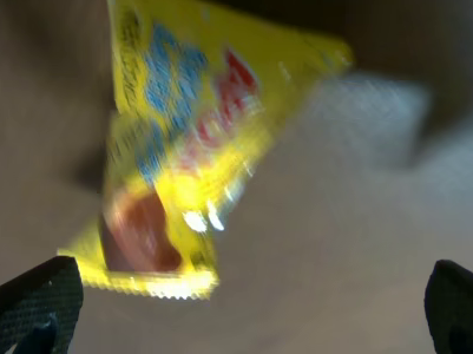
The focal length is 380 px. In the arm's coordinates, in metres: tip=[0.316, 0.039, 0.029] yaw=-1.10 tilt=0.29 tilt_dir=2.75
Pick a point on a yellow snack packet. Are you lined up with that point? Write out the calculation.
Yellow snack packet: pixel (219, 71)
Where the gripper would land: (274, 178)
Error right in the picture ~ -0.009 m
Error up in the picture ~ 0.048 m
Picture right, in the arm's axes = (cos(yaw), sin(yaw)) = (cos(-1.10), sin(-1.10)) = (0.454, -0.891)
Picture up, in the arm's axes = (-sin(yaw), cos(yaw)) = (0.891, 0.454)
Move = error right * picture right + error up * picture up = -0.009 * (0.454, -0.891) + 0.048 * (0.891, 0.454) = (0.039, 0.030) m
New position = tip + move = (0.316, 0.039) + (0.039, 0.030) = (0.355, 0.069) m
Distance to move = sqrt(0.039**2 + 0.030**2) = 0.049 m
Lined up (within 0.02 m)? 0.049 >= 0.02, so no
